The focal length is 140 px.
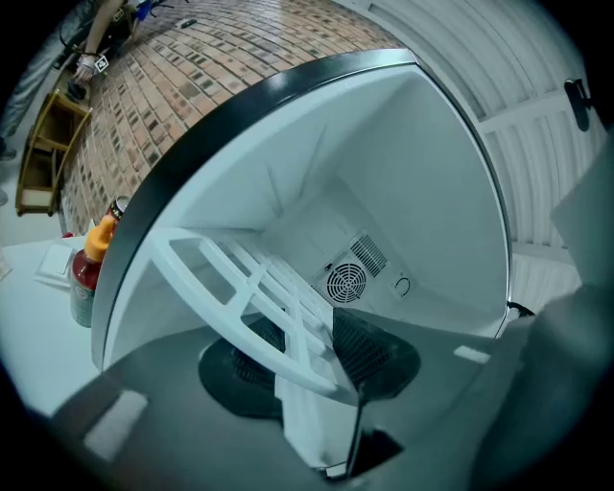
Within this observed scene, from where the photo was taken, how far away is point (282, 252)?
0.262m

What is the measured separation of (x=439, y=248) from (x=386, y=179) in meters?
0.138

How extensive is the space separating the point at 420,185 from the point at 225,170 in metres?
0.198

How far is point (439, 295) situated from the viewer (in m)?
0.247

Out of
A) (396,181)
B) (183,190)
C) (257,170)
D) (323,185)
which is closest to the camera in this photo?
(183,190)

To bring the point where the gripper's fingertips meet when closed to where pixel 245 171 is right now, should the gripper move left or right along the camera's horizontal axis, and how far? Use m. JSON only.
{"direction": "left", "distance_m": 0.036}

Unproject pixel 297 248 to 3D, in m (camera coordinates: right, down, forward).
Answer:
(-0.020, 0.013, 0.264)

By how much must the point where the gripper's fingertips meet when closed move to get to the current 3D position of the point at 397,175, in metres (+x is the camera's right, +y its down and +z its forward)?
(0.109, -0.140, 0.054)

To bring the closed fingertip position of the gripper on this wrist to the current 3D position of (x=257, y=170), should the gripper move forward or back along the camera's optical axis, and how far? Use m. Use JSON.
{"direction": "back", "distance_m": 0.046}

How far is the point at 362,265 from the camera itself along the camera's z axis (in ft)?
0.929

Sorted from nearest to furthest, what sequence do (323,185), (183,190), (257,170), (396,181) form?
(183,190), (257,170), (396,181), (323,185)

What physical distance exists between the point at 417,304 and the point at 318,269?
0.260m

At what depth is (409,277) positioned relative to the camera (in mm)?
301

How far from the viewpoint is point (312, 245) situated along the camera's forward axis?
0.266 metres

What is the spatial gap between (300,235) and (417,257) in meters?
0.235

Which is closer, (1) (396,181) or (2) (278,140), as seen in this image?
(2) (278,140)

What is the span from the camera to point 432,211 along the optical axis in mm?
154

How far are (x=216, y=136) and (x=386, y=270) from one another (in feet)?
1.115

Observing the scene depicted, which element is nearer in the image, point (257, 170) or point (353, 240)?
point (257, 170)

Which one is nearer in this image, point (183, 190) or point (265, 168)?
point (183, 190)

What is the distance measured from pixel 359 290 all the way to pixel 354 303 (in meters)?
0.033

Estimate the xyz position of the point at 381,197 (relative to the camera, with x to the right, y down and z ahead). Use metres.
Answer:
(0.120, -0.075, 0.220)

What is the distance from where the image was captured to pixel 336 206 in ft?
0.873

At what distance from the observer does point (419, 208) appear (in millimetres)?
170

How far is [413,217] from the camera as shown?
0.631 feet

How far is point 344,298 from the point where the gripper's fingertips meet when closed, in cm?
18.7

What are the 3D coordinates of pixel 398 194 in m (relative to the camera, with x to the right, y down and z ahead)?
(0.130, -0.069, 0.185)
